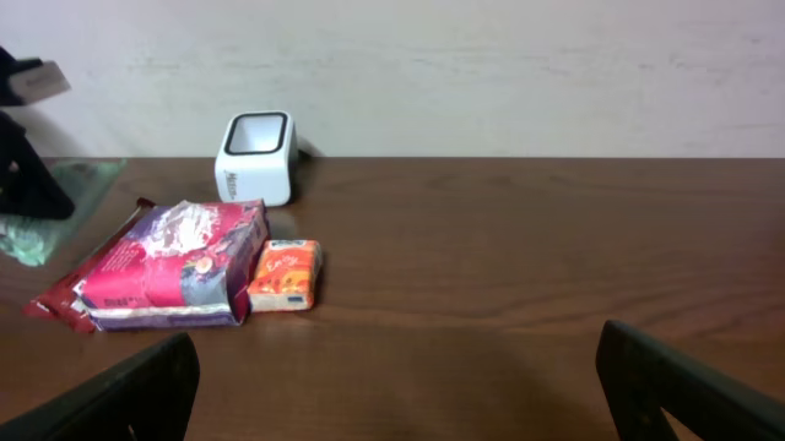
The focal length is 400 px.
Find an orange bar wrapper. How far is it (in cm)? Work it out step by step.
Location: (290, 262)
Edge pixels: (255, 276), (315, 276)
Size in the image = 315 − 255 = 60 px
True size ≈ 5.1 cm
Distance = focal length × true size / size in the image = 400 × 5.1 / 60 = 34.0 cm
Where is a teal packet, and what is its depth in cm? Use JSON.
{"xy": [33, 237], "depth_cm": 33.4}
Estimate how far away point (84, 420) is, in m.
0.062
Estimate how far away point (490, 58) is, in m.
0.524
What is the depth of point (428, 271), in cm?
37.9
